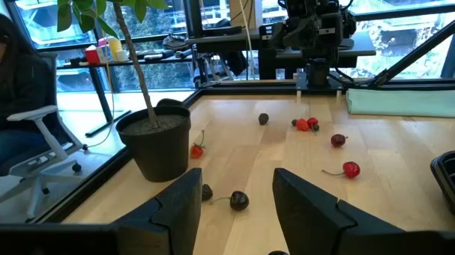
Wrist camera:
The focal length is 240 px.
> Under the convention that brightness falls off with distance from the lens in a depth image, which object shows up more brightly, the dark cherry at (239,198) or the strawberry at (302,126)?
1. the dark cherry 2. the strawberry
1
> Which side of the photo, top or bottom, should a crop start from so that the strawberry at (302,126) disappears before the dark cherry at (239,198)?
1. top 2. bottom
1
> If the robot shifts sideways to the camera's left, does it go toward or away from the strawberry at (302,126)?
1. toward 2. away from
2
> Which half, bottom or top, does the strawberry at (302,126) occupy after the frame is given a three-quarter turn anticlockwise?
1. top 2. bottom
2
